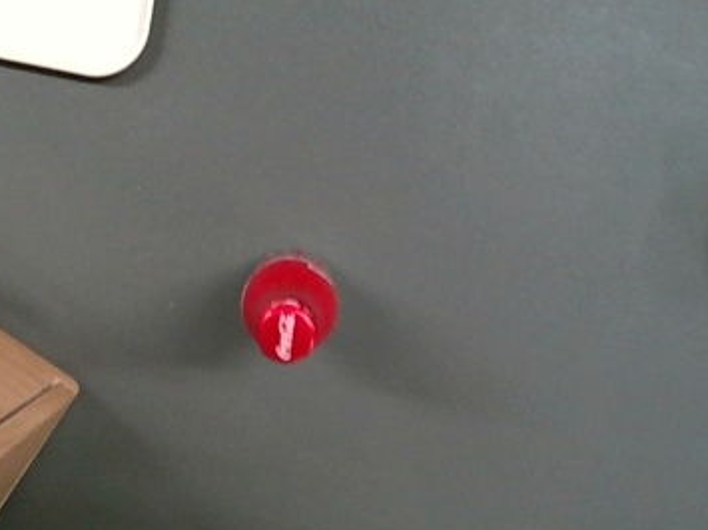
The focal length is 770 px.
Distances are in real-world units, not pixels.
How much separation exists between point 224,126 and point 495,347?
0.771ft

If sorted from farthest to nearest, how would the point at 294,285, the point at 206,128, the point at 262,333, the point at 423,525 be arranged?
the point at 423,525 > the point at 206,128 > the point at 294,285 > the point at 262,333

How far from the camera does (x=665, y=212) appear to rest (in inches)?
21.17

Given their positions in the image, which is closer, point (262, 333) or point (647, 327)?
point (262, 333)

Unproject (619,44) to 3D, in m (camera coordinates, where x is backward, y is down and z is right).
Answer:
(-0.524, -0.138, 0.167)

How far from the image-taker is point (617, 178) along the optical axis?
53.3cm

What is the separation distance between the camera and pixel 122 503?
0.521 metres

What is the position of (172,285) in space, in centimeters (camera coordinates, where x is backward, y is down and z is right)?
(-51.1, 1.4, -12.2)

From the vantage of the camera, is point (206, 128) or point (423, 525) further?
point (423, 525)

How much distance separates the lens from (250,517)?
1.742 feet

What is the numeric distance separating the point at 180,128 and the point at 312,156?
8.7 centimetres

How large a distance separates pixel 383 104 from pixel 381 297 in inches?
4.95

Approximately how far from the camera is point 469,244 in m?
0.527

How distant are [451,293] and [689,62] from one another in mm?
209

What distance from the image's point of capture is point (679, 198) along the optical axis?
0.538 m

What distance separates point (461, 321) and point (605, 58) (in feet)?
0.625

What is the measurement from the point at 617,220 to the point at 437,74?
0.154m

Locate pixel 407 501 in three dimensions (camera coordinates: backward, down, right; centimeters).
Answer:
(-54.1, 16.9, 3.8)

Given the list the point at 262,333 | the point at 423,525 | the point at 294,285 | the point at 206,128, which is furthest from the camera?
the point at 423,525

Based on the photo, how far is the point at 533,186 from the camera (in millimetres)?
528

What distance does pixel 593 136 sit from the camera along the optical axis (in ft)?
1.733

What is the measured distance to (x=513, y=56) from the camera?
0.519 metres
